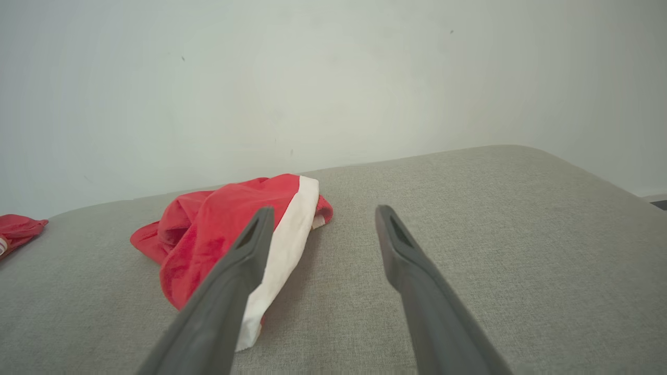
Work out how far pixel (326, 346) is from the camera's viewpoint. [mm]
189
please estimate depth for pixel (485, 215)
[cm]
27.8
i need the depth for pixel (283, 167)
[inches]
25.7
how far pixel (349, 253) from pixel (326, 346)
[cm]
9.1
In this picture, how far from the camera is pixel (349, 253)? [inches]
10.1
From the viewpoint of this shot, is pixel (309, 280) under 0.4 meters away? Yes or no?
Yes
